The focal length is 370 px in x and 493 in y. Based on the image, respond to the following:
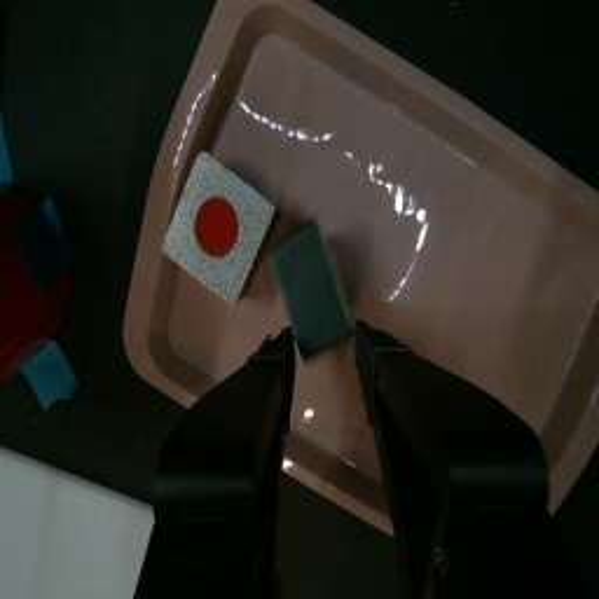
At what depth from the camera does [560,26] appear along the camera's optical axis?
16.0cm

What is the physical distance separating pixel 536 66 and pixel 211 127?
0.491 feet

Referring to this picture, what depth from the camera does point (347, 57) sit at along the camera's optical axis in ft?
0.540

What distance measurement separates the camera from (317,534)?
0.200 meters

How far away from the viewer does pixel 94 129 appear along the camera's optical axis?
180mm

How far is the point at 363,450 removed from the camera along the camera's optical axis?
0.627 feet

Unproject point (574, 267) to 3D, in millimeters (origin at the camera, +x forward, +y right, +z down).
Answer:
(171, 129, -11)

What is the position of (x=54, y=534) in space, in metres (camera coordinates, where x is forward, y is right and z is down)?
(0.208, -0.142, 0.101)

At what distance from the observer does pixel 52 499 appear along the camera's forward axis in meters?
0.205

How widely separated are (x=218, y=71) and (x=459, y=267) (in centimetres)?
13.2

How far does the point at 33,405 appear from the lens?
0.200 meters

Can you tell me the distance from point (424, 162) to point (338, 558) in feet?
0.531

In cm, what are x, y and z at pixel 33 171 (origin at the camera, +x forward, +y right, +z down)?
(18.4, -13.6, -4.9)

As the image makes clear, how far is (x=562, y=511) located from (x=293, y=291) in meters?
0.171

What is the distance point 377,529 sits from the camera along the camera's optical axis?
0.647 ft

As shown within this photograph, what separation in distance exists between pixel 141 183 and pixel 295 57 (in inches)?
3.47

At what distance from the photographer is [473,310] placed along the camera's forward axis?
17.8 centimetres

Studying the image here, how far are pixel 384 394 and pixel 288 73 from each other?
12.1 cm
